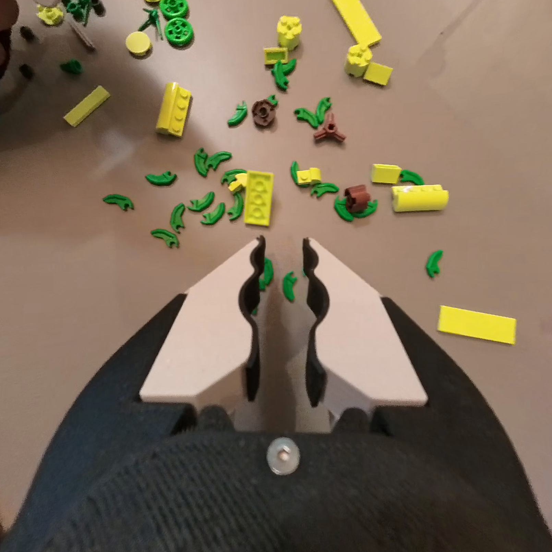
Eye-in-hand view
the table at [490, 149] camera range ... 183 mm.
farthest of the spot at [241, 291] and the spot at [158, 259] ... The spot at [158, 259].
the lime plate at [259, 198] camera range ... 174 mm.
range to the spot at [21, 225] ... 179 mm.
